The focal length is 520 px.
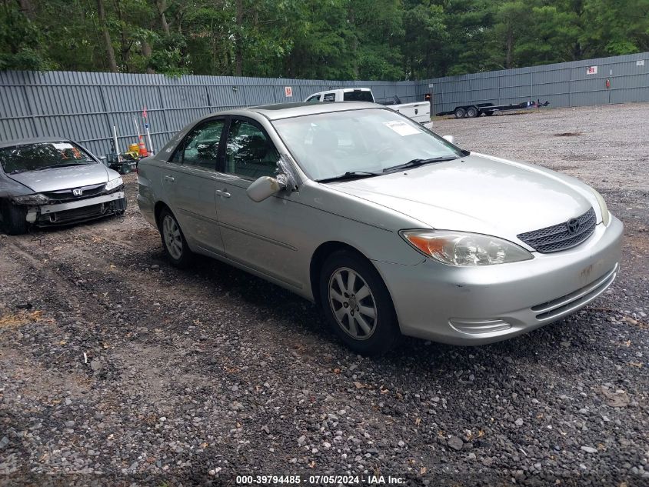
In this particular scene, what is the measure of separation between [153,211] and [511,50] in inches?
1721

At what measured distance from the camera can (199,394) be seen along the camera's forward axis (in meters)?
3.28

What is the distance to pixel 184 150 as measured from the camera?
530 cm

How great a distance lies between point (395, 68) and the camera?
41.3 metres

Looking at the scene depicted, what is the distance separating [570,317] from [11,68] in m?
14.8

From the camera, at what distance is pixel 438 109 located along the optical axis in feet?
129

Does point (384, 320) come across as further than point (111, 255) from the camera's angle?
No

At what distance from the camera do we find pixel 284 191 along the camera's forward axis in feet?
12.6

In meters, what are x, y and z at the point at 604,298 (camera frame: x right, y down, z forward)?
(2.22, 0.43, 4.15)

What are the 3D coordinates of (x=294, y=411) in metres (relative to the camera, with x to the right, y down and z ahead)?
(-0.17, 0.97, 3.02)

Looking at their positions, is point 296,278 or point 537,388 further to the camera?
point 296,278

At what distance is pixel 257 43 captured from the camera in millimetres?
25576

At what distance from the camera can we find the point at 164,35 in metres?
23.5

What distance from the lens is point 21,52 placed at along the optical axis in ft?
44.2

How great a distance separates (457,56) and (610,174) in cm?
3747

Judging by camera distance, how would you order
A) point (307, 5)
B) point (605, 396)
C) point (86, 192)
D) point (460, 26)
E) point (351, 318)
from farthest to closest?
point (460, 26) > point (307, 5) > point (86, 192) > point (351, 318) > point (605, 396)

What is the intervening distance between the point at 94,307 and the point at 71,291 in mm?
656

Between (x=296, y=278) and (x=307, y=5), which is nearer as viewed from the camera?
(x=296, y=278)

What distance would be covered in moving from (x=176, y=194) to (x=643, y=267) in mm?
4416

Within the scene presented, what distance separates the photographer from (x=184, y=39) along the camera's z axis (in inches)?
948

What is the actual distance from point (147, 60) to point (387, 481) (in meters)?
23.6

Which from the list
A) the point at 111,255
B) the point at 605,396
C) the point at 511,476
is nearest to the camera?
the point at 511,476

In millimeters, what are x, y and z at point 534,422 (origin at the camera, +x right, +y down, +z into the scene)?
(1101, 938, 2749)
